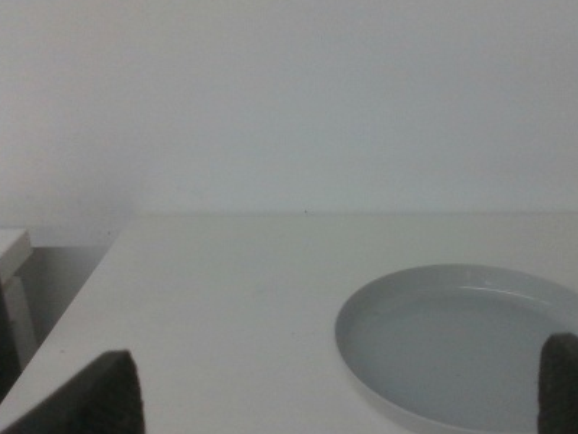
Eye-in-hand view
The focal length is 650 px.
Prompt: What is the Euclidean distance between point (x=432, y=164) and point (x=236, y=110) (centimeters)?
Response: 19.0 cm.

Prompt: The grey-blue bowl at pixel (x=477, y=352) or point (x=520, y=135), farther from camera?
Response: Point (x=520, y=135).

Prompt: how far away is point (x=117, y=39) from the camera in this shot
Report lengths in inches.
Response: 23.3 in.

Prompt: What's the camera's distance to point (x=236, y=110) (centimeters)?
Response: 60.9 cm.

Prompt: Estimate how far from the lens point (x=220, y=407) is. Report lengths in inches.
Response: 15.1 in.

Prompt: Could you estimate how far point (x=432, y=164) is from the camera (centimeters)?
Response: 61.0 cm.

